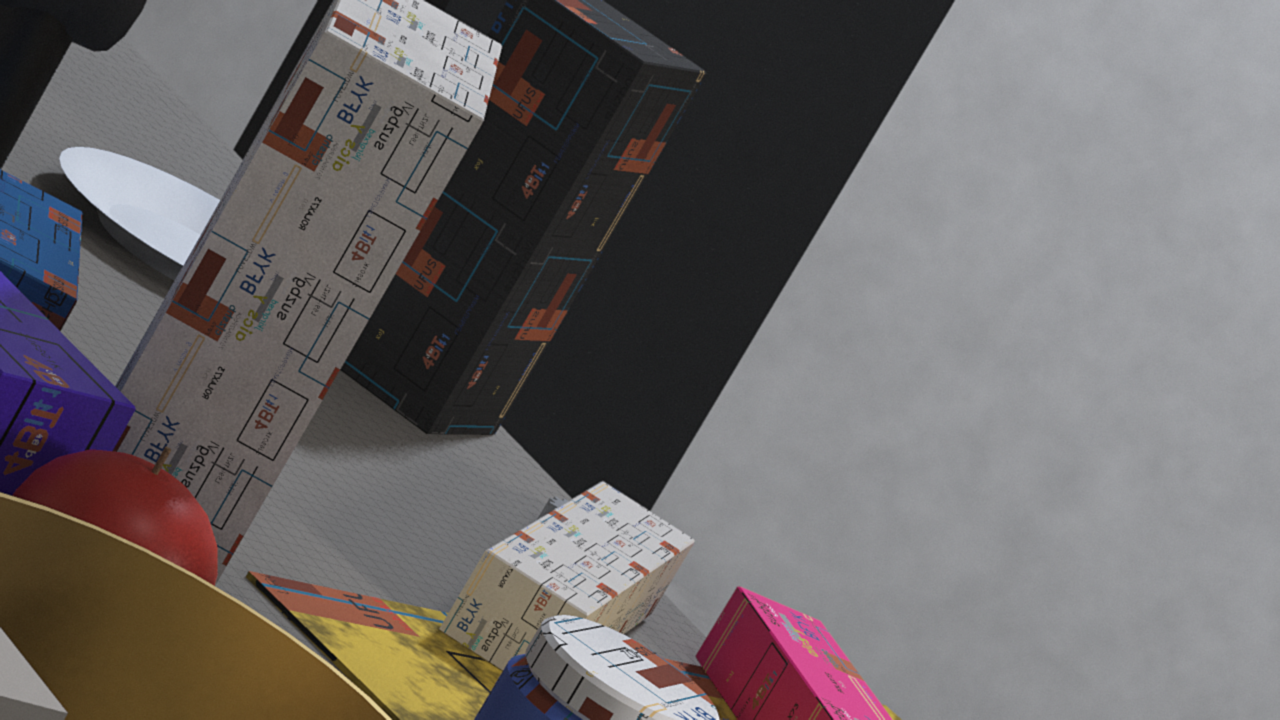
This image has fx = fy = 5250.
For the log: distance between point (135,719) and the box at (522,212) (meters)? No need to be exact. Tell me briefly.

~0.7 meters

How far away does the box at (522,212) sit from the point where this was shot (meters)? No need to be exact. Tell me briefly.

Close to 2.3 meters.

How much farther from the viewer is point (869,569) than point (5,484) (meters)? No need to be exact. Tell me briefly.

Something like 2.9 meters.

